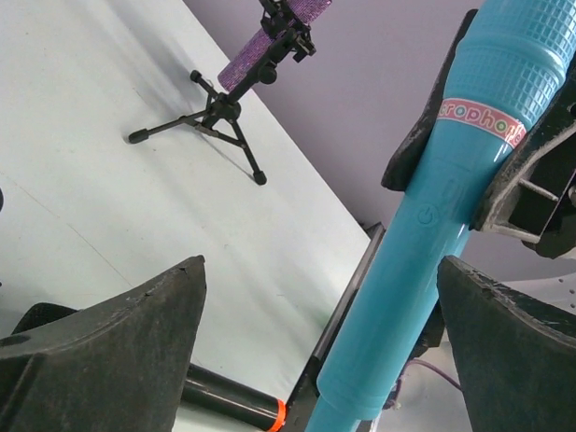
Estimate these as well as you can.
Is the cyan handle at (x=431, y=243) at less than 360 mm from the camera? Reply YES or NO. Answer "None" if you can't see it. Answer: YES.
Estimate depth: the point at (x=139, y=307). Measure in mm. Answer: 100
